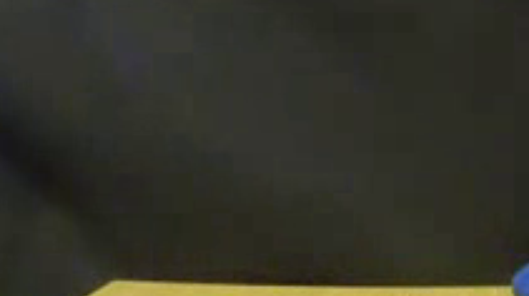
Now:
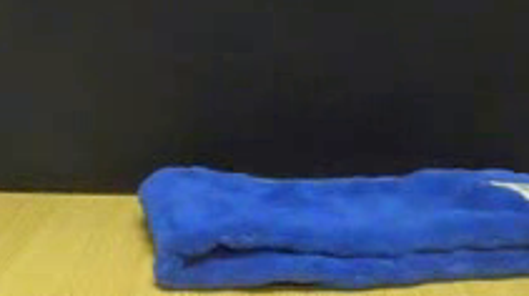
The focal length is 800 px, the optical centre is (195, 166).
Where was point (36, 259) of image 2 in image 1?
out of view
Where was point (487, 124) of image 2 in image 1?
out of view
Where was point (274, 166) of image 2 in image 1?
out of view
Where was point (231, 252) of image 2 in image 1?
out of view
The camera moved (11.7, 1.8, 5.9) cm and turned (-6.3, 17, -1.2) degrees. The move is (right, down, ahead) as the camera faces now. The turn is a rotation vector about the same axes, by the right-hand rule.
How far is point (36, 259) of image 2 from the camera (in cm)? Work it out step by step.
In image 1: out of view, so can't triangulate
Depth by eye ≈ 56.2 cm
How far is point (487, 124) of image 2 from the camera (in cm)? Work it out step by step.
In image 1: out of view, so can't triangulate
Depth by eye ≈ 61.9 cm
